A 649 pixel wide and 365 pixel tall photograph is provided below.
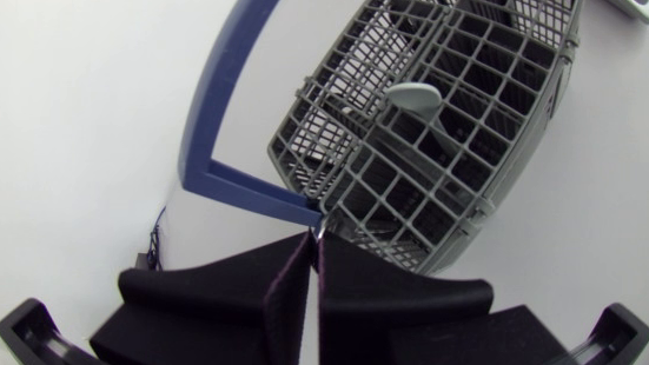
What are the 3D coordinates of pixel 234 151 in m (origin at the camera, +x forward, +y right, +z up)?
(0.476, -0.167, 0.057)

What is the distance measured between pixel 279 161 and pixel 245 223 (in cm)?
25.1

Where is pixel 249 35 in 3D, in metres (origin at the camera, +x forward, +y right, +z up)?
(0.074, -0.024, 0.047)

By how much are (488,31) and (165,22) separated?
56.8 centimetres

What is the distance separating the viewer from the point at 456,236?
0.114 m

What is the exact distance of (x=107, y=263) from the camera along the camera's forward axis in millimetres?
707

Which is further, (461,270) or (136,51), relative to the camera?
(136,51)

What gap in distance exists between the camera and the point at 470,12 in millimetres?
118

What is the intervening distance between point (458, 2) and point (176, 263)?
28.91 inches

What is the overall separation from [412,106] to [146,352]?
0.133 metres

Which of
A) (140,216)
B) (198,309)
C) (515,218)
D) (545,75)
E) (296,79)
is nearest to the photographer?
(198,309)

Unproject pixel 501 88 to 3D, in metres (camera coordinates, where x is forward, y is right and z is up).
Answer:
(0.104, 0.087, 0.044)

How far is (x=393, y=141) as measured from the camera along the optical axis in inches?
5.59

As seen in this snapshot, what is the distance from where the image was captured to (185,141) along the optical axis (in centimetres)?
8.9

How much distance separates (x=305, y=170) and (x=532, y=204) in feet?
0.614

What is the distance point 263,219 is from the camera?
0.383 metres

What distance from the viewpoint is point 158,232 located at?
0.720 meters

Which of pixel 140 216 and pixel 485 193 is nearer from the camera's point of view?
pixel 485 193

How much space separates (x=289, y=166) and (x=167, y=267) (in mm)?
656

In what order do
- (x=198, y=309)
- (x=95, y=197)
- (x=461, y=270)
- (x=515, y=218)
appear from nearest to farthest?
(x=198, y=309), (x=515, y=218), (x=461, y=270), (x=95, y=197)

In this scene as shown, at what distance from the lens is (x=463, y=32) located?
118 millimetres

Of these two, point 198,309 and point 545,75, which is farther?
point 545,75

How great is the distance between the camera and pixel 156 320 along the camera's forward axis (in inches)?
1.45
